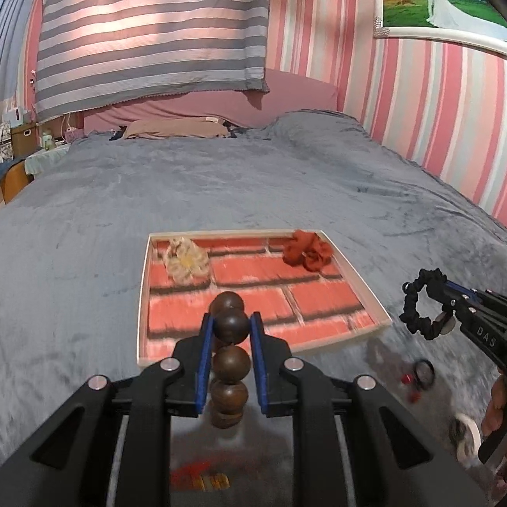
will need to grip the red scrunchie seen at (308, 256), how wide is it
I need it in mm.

64 mm.

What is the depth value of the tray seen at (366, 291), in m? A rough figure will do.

0.33 m.

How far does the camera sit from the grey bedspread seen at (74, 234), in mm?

427 mm.

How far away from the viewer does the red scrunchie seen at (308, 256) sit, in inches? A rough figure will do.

16 in.

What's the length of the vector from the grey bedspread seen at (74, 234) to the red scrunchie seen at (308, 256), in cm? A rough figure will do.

46 cm.

